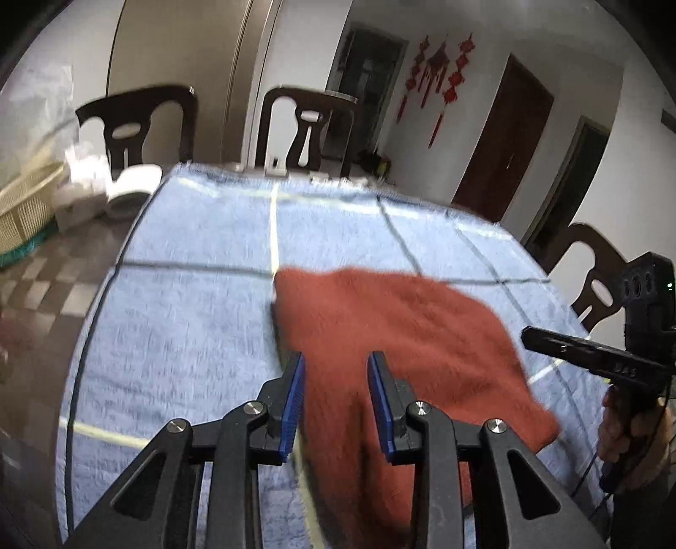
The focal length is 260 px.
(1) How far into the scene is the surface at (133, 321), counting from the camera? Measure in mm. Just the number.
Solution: 157
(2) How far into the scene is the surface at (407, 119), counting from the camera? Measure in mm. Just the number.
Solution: 2594
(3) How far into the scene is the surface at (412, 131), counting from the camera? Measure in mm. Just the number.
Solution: 2539
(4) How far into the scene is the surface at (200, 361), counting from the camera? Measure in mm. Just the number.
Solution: 158
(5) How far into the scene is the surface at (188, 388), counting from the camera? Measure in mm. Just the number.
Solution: 141
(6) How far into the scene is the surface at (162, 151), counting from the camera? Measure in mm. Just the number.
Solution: 528
